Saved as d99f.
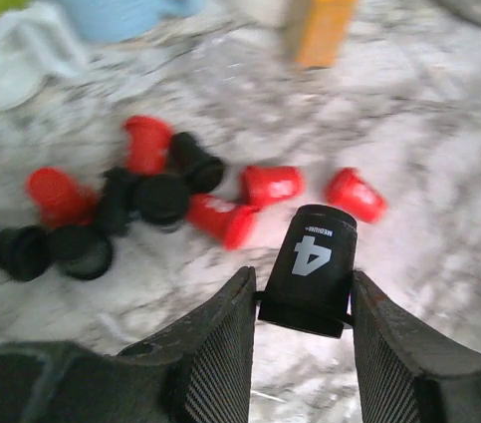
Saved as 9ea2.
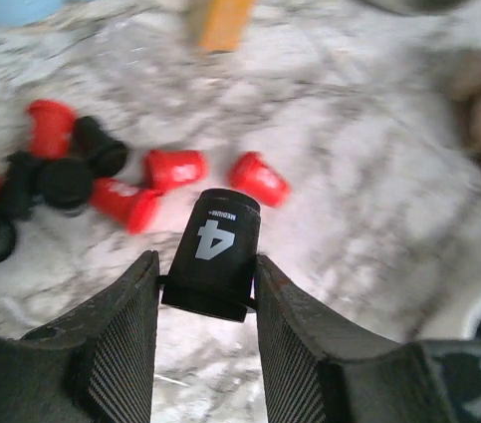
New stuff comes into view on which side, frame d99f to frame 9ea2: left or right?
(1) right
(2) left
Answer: 1
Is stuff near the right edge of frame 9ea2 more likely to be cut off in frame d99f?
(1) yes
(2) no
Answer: 1
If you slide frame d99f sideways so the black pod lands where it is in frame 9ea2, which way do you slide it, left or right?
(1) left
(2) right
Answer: 1
